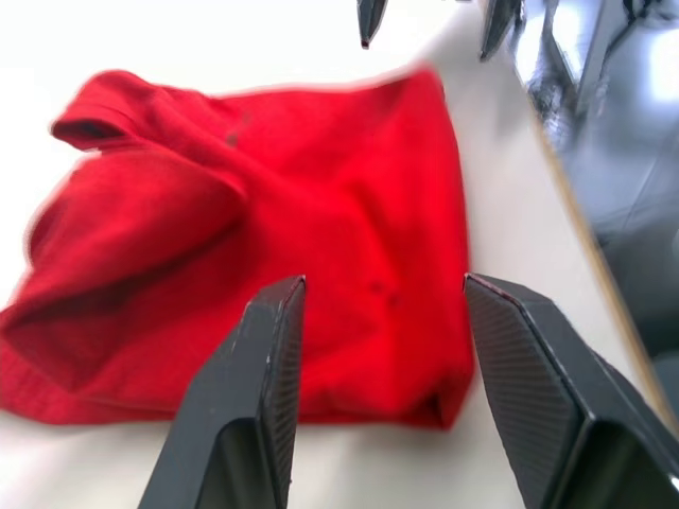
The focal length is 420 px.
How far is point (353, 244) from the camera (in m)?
0.165
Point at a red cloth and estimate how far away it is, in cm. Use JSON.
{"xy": [310, 195], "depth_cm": 18.5}
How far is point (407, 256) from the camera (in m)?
0.152
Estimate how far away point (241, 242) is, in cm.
17.0
